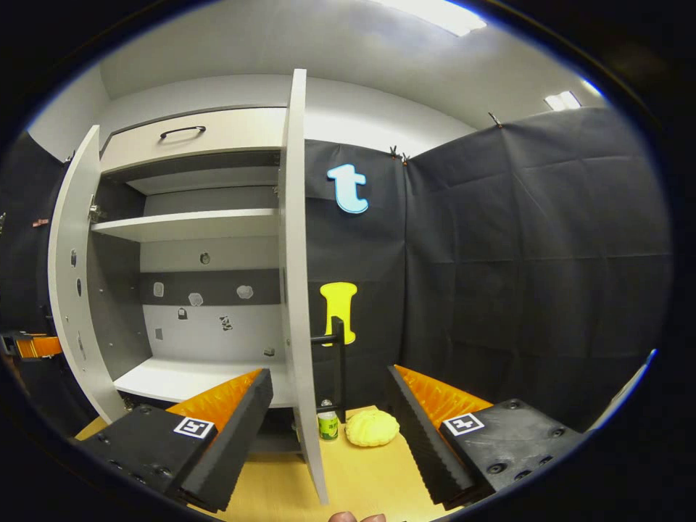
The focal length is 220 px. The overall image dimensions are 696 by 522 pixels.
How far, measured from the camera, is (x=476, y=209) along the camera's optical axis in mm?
666

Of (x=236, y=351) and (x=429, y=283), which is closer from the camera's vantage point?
(x=236, y=351)

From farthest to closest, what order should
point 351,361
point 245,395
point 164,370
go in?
point 351,361 → point 164,370 → point 245,395

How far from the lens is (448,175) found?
29.44 inches

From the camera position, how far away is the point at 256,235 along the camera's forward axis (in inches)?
21.45

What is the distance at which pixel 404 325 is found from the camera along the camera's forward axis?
89.9 cm

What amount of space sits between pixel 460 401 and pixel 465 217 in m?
0.786

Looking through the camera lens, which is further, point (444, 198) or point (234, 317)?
point (444, 198)

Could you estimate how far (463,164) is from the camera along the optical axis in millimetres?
682

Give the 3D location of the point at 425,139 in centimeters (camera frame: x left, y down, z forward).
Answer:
(-47.4, -81.8, 101.4)

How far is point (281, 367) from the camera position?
511 mm

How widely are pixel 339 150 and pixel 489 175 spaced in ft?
2.022

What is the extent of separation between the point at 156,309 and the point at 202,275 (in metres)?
0.202

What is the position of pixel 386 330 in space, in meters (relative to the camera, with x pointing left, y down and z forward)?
(-0.168, 0.328, 0.870)

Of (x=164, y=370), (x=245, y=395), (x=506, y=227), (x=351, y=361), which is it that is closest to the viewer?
(x=245, y=395)

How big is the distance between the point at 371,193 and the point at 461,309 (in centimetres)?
61.9

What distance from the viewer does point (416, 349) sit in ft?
2.740

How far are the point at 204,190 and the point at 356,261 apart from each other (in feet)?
1.943

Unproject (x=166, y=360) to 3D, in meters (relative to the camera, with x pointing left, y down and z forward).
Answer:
(0.537, 0.328, 0.402)

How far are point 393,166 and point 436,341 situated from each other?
34.83 inches

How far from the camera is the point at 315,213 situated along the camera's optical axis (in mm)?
761

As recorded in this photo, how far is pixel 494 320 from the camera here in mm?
591

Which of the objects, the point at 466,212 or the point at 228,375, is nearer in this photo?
the point at 228,375
